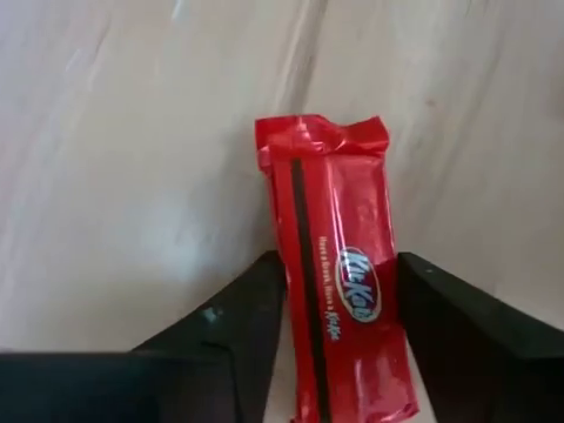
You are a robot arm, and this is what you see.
Query: Is the glossy red wrapped bar at column 334, row 317 at less than 5 inches from the camera?
[1] Yes [2] No
Result: 1
Query: If I'm looking through this camera, how far away is the point at column 197, row 182?
[1] 4.2 inches [2] 2.1 inches [3] 1.5 inches [4] 2.9 inches
Result: 1
Query: Compute the depth difference, the point at column 105, row 348 minus the point at column 455, row 404.
[1] 5.0 inches [2] 1.2 inches [3] 10.3 inches [4] 2.4 inches
Result: 2
